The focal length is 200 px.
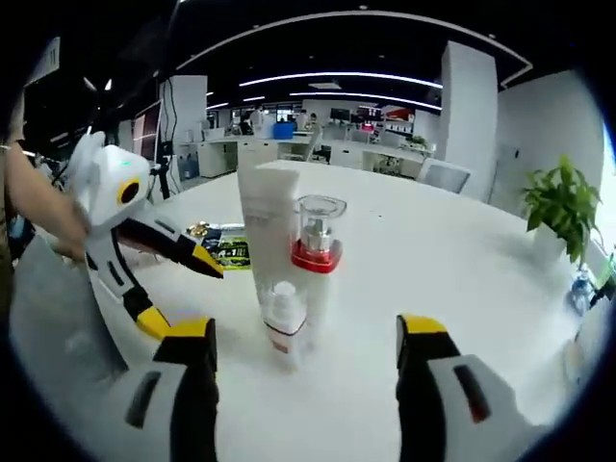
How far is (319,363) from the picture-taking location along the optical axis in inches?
7.46

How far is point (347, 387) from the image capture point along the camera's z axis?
6.35 inches

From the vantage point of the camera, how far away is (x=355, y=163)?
2253mm

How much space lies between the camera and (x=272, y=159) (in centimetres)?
269.9

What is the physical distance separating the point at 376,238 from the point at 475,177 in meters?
2.55

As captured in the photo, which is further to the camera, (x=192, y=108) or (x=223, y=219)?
(x=192, y=108)

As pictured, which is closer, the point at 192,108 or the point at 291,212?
the point at 291,212

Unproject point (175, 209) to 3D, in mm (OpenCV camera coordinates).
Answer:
(-413, -64, 542)

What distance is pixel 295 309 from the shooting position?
0.14 metres

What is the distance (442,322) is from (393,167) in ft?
14.86

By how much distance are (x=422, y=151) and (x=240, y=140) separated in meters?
3.84

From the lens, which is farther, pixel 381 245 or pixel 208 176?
pixel 208 176

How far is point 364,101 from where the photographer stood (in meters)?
4.58

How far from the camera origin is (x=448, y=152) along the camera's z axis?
74.78 inches

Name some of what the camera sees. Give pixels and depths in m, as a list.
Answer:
- tube (268,221): 0.171 m
- sachet (221,245): 0.379 m

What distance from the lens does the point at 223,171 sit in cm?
370.9

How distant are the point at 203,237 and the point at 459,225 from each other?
718 mm

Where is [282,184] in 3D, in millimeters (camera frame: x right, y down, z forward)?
(-19, -36, 156)
